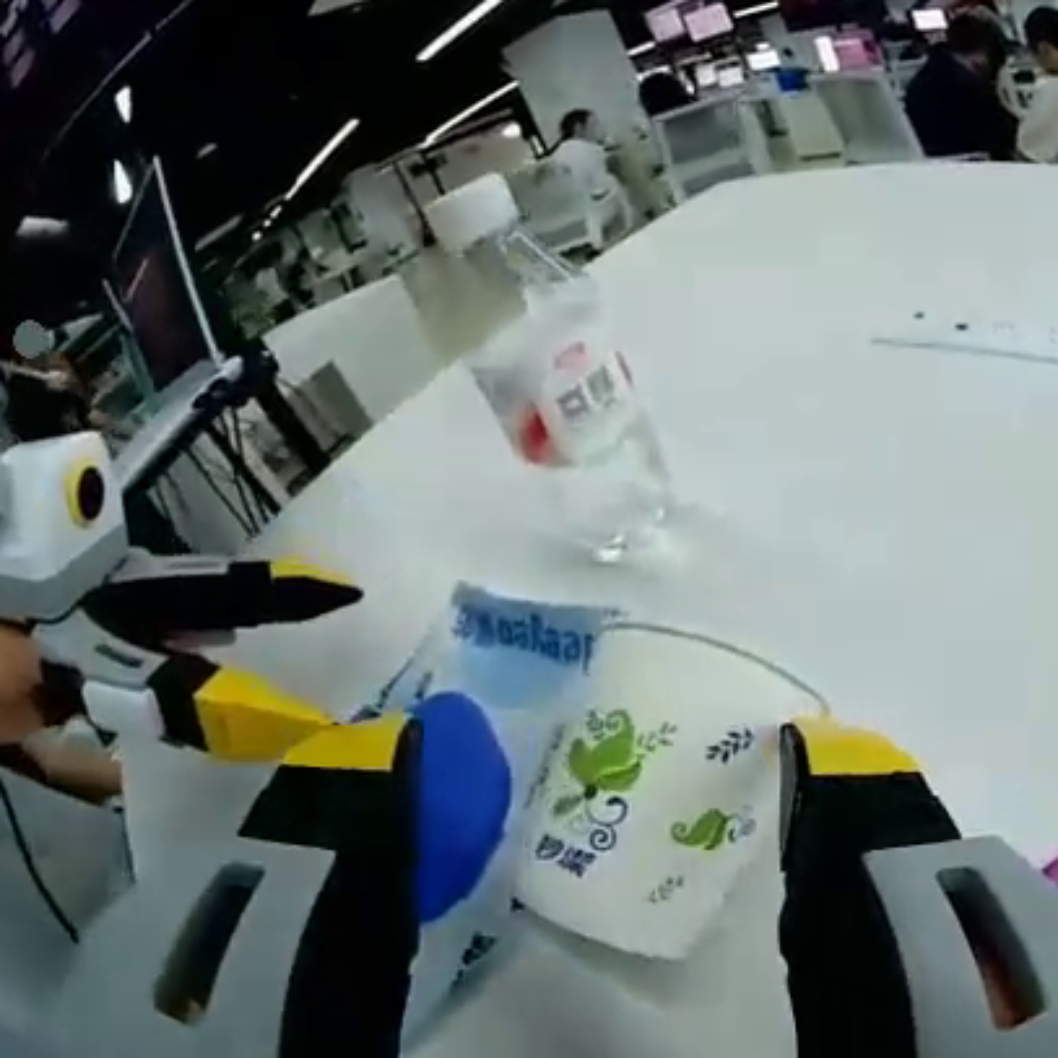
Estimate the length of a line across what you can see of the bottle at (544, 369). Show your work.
Actual size ≈ 5.4 cm
Edge pixels: (483, 395), (613, 341)
Size in the image = √((613 − 483)² + (395 − 341)²) = 141 px
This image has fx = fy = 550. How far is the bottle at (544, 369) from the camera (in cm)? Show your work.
Distance = focal length × actual size / size in the image = 550 × 5.4 / 141 = 21.1 cm
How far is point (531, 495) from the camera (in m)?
0.33
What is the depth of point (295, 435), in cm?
66.6
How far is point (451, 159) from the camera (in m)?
4.46
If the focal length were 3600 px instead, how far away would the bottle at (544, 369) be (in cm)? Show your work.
Distance = focal length × actual size / size in the image = 3600 × 5.4 / 141 = 137.9 cm
